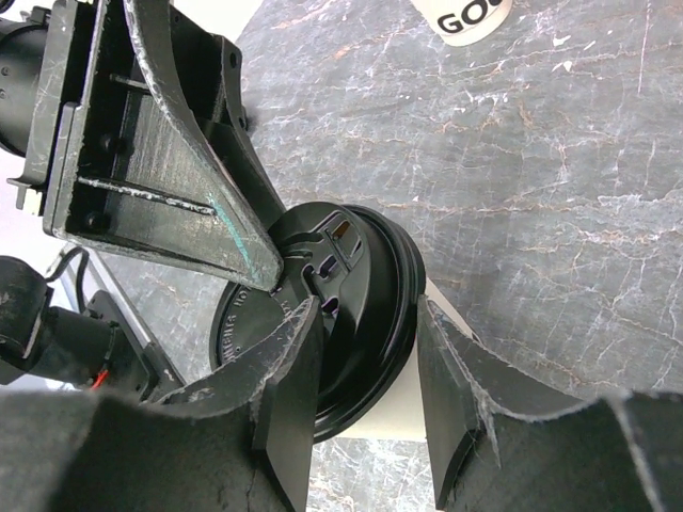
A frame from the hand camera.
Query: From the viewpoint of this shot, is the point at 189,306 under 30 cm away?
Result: No.
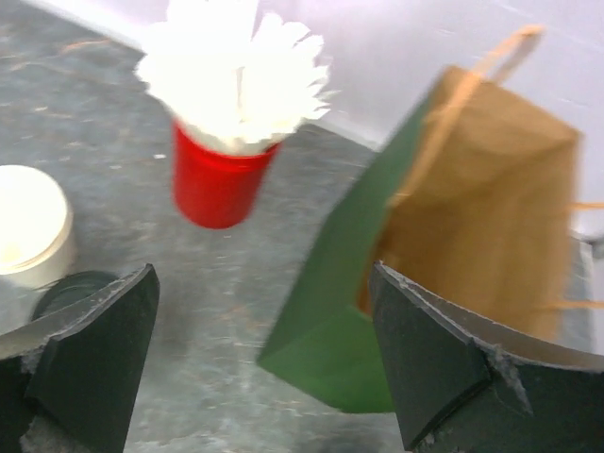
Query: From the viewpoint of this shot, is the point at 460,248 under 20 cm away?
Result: No.
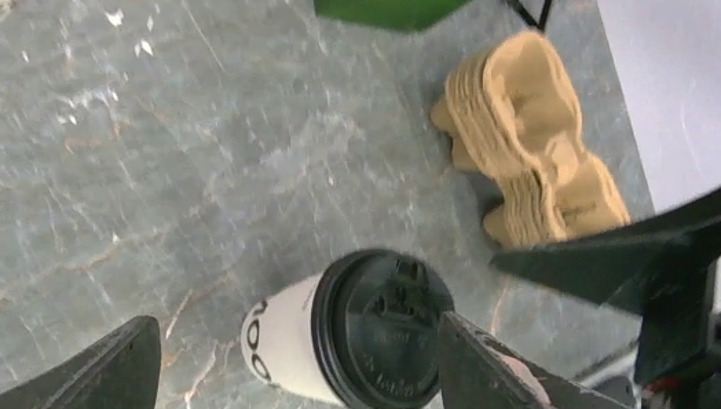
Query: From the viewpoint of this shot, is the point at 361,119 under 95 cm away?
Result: Yes.
